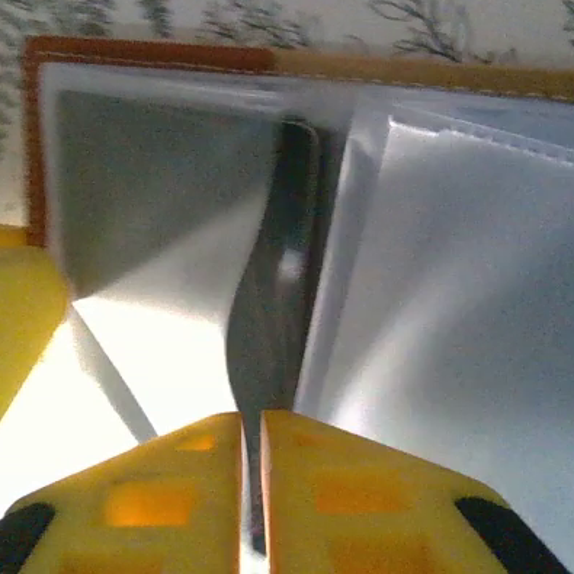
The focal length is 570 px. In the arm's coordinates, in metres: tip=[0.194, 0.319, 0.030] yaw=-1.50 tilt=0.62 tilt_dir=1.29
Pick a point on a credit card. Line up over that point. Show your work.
Credit card: pixel (278, 255)
Where the gripper would land: (296, 400)
Error right in the image ≈ -0.004 m
Error up in the image ≈ 0.027 m
Image right, in the arm's axes = (cos(yaw), sin(yaw)) = (cos(-1.50), sin(-1.50)) = (0.071, -0.997)
Image up, in the arm's axes = (-sin(yaw), cos(yaw)) = (0.997, 0.071)
Move = error right · image right + error up · image up = -0.004 · (0.071, -0.997) + 0.027 · (0.997, 0.071) = (0.027, 0.006) m
New position = tip + move = (0.194, 0.319) + (0.027, 0.006) = (0.221, 0.325) m
Distance to move = √(0.027² + 0.006²) = 0.028 m
Lined up already (within 0.02 m)? 0.028 ≥ 0.02, so no
